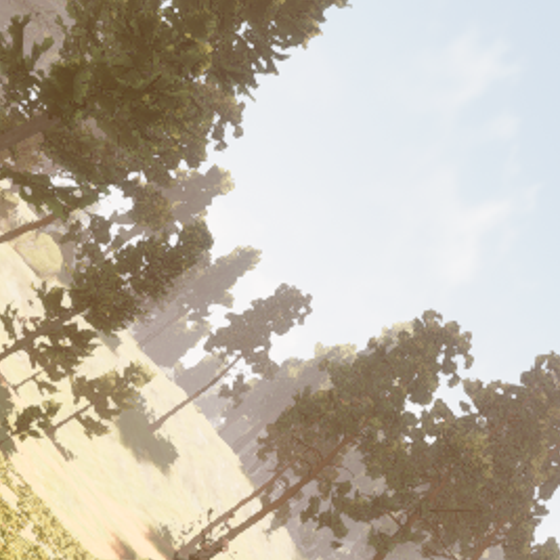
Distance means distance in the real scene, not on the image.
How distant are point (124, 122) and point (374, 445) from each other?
25.4m

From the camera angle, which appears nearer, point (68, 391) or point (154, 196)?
point (154, 196)

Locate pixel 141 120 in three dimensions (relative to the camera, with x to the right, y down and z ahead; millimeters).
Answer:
(-6734, -7938, 40253)

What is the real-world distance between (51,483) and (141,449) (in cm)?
3284

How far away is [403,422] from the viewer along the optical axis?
48011mm

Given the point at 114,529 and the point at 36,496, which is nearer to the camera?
the point at 36,496

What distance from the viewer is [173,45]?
3835cm

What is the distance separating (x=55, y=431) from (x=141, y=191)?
23.4 metres

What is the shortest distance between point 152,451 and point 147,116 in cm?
4585

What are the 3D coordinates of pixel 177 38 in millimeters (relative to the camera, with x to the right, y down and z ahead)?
(-4731, -12123, 40131)

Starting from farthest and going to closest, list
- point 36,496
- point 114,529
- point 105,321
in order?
point 114,529, point 105,321, point 36,496

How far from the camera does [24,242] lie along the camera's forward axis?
256ft

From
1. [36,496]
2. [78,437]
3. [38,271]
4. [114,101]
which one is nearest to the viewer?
[36,496]

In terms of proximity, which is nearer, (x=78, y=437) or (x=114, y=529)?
(x=114, y=529)

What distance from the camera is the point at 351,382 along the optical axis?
49983mm

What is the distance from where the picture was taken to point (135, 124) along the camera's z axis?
40.2m

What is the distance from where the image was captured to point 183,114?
41.3 m

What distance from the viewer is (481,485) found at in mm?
46814

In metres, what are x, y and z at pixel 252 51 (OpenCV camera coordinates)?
(-0.99, -13.43, 45.56)

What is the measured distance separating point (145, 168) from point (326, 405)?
19.8 m

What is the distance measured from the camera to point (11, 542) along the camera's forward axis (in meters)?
22.2

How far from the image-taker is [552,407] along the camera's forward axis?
51.8 metres

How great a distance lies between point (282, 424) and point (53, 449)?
15.7m
